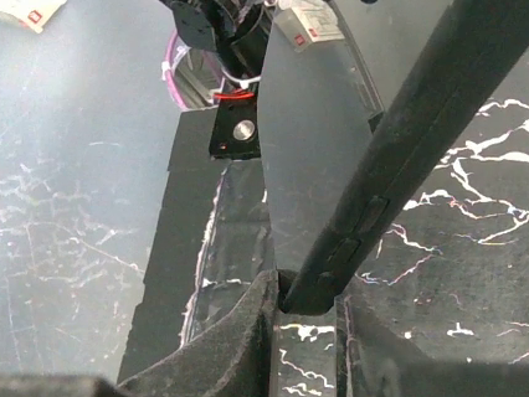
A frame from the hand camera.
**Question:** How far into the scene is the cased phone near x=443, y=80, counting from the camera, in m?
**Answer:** roughly 0.061 metres

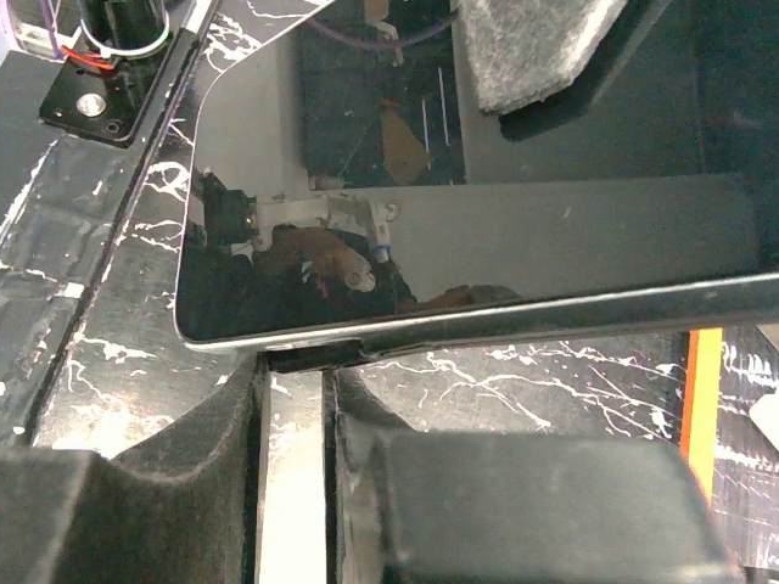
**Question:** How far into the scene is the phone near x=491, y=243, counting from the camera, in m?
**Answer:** roughly 0.070 metres

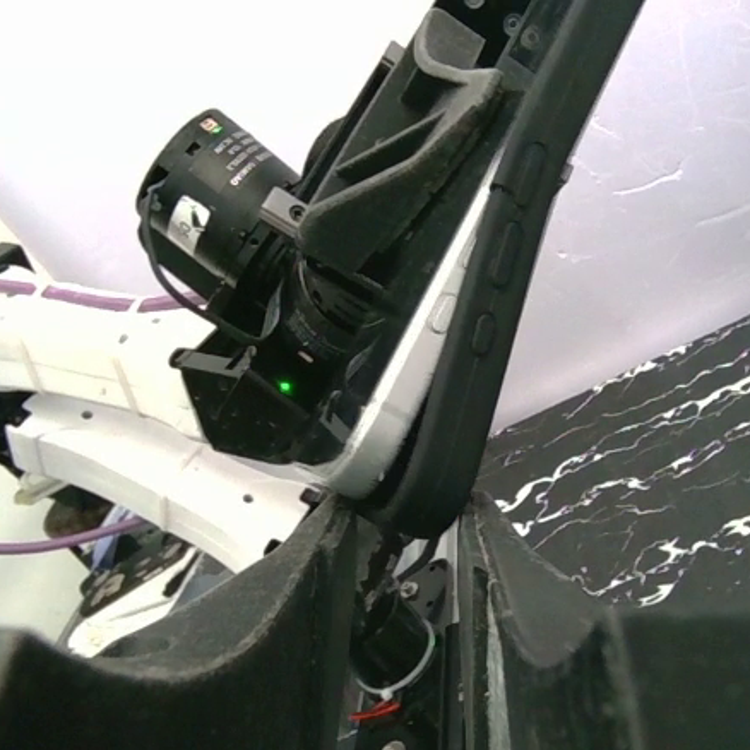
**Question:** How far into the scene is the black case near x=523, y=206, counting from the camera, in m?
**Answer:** roughly 0.126 metres

